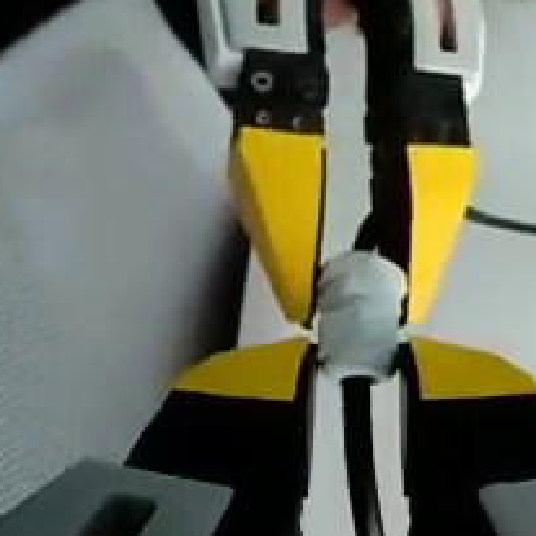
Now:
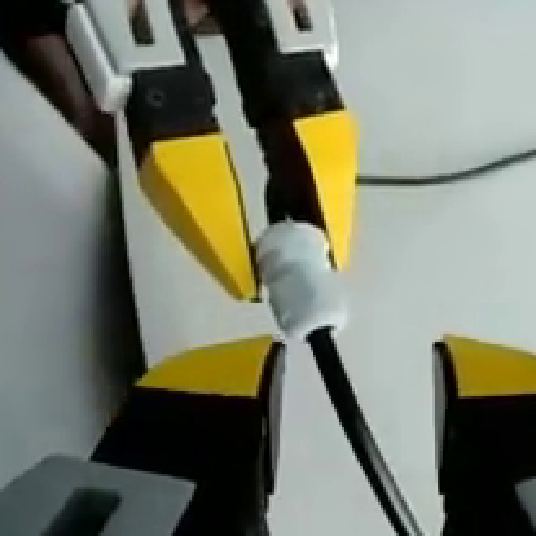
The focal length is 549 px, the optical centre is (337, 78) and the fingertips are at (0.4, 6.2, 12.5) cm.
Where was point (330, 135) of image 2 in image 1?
[445, 168]
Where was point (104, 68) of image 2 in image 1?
[219, 40]
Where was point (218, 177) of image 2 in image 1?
[305, 182]
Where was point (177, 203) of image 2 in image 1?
[251, 197]
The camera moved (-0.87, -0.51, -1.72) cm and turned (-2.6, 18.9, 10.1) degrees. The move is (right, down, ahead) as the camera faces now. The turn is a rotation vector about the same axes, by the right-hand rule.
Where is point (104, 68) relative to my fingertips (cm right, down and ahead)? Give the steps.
Same point in image 1: (219, 40)
Lens distortion: too large to triangulate
Depth: about 13.6 cm
Right of the camera: about -6.2 cm
Down from the camera: about -0.3 cm
Offset = (right, down, depth) - fingertips = (-6.2, -0.3, 13.6) - (0.4, 6.2, 12.5) = (-6.6, -6.5, 1.1) cm
Between the fingers? no
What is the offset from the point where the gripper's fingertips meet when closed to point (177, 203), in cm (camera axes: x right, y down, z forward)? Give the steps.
Same point in image 1: (251, 197)
Lens distortion: too large to triangulate
Depth: about 13.3 cm
Right of the camera: about -4.1 cm
Down from the camera: about 3.2 cm
Offset = (right, down, depth) - fingertips = (-4.1, 3.2, 13.3) - (0.4, 6.2, 12.5) = (-4.5, -3.0, 0.8) cm
Between the fingers? no
